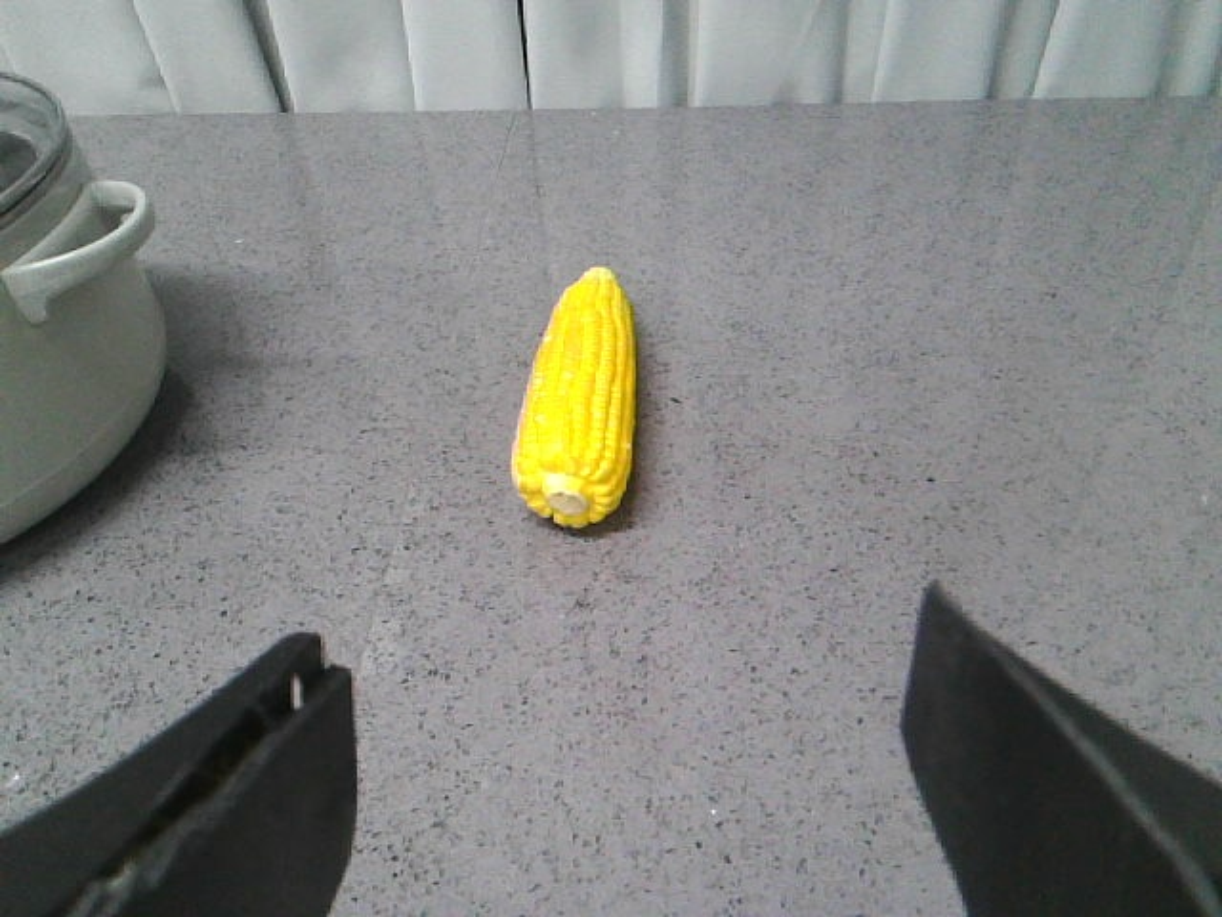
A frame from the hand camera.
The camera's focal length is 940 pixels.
Input: The corn: how wide? (in inches)
Output: approx. 2.0 inches
Input: From where this photo was taken, how far away is the pot? (in inches)
Output: approx. 15.5 inches
Input: Estimate the distance that separates the corn at (579,405) and the pot at (83,325). (in inches)
Output: approx. 8.2 inches
